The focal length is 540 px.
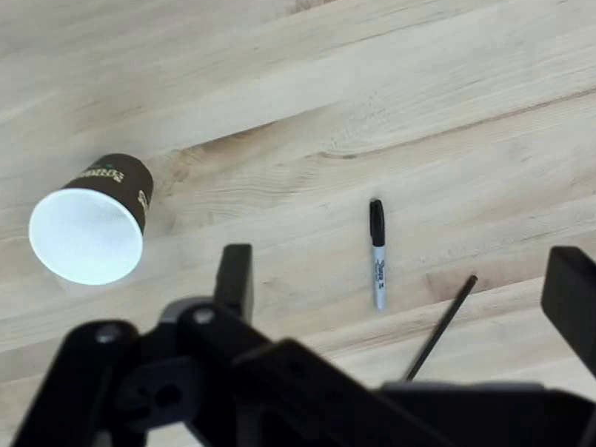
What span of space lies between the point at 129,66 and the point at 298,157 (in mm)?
170

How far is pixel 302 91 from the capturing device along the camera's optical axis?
1.580 feet

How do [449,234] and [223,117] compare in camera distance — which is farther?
[449,234]

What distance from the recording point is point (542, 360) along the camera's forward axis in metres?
0.641

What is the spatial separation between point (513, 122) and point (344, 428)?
480 millimetres

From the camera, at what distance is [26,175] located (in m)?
0.516

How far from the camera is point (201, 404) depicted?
11.8 cm

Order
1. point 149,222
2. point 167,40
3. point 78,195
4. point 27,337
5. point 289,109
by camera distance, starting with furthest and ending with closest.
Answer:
point 27,337 → point 149,222 → point 289,109 → point 167,40 → point 78,195

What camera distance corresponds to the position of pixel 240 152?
509mm

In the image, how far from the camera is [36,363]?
2.068 ft

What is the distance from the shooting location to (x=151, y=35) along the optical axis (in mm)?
457

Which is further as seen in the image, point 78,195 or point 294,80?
point 294,80

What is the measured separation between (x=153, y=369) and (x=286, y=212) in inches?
17.05

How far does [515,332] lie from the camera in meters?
0.621

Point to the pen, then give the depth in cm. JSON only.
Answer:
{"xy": [379, 256], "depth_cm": 55.8}

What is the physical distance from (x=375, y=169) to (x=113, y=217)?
24.3cm

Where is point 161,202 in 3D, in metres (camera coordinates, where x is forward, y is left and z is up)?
(0.533, 0.134, 0.021)

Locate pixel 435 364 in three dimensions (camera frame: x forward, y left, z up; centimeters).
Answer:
(64.1, -16.1, -16.5)
